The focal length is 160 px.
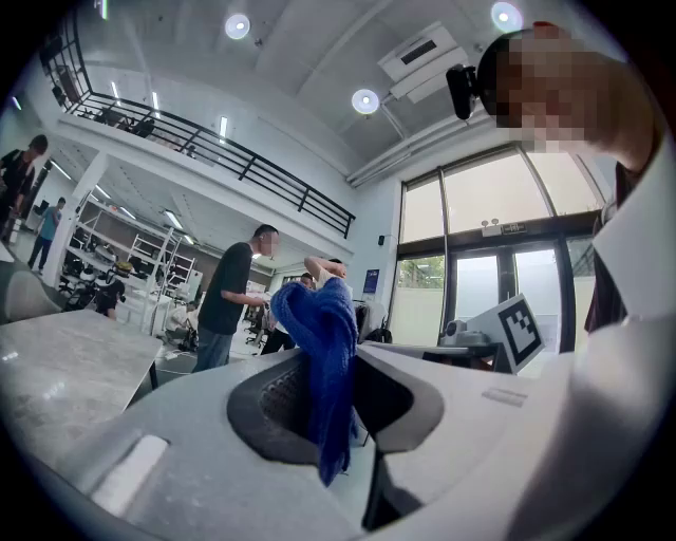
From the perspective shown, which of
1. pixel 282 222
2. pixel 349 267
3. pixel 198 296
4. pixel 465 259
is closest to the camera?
pixel 465 259

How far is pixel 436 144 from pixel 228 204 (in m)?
4.164

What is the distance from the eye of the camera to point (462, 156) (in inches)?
94.17

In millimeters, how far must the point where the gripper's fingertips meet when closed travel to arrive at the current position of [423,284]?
2731

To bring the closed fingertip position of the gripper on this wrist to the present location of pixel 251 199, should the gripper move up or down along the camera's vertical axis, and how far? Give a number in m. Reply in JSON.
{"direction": "up", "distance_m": 1.179}

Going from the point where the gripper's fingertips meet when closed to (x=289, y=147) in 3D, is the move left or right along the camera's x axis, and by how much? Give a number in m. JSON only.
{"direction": "left", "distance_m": 1.064}

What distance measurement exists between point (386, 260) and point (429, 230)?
3.225 feet

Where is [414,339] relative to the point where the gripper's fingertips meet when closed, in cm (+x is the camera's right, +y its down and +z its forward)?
(121.1, 104.9, 206.3)

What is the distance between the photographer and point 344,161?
3.828 metres

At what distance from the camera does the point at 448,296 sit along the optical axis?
6.539ft

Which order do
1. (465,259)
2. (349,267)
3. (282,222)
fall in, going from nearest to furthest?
(465,259) → (282,222) → (349,267)

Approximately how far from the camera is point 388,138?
10.124 ft

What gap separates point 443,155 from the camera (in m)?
2.572

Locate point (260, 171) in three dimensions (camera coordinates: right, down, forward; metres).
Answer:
(-1.446, -1.870, 2.646)

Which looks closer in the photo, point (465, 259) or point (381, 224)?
point (465, 259)

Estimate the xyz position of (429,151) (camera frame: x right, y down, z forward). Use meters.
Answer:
(2.069, -2.560, 2.731)

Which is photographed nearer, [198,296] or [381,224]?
[381,224]

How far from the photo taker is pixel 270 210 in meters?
2.544

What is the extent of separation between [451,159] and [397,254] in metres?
2.461

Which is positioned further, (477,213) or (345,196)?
(345,196)

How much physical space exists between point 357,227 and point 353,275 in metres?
1.244

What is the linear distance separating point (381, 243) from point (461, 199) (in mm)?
1711

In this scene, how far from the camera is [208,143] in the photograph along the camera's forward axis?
198.9 cm

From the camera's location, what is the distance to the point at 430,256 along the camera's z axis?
8.061ft

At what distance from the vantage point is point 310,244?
3009 millimetres

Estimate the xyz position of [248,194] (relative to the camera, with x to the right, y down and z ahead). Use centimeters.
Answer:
(-139.3, -118.3, 225.8)

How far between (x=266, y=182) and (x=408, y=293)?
3320 millimetres
